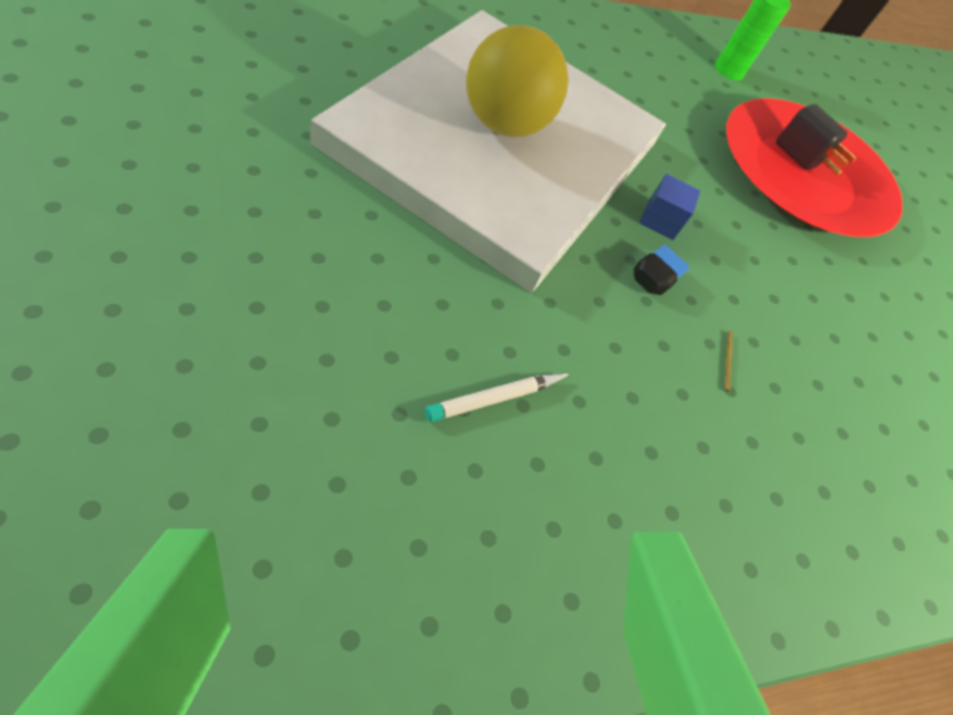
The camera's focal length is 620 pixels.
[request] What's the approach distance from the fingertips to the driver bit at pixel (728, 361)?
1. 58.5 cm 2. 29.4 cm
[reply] 2.
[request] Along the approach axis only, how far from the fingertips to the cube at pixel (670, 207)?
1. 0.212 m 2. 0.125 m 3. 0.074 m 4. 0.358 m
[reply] 4.
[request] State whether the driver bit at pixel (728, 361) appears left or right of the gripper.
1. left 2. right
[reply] 2.
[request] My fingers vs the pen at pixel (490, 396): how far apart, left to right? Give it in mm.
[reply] right by 12 mm
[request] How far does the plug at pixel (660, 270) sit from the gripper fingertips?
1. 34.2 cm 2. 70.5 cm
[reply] 1.
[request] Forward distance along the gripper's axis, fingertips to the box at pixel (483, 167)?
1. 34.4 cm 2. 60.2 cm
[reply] 1.
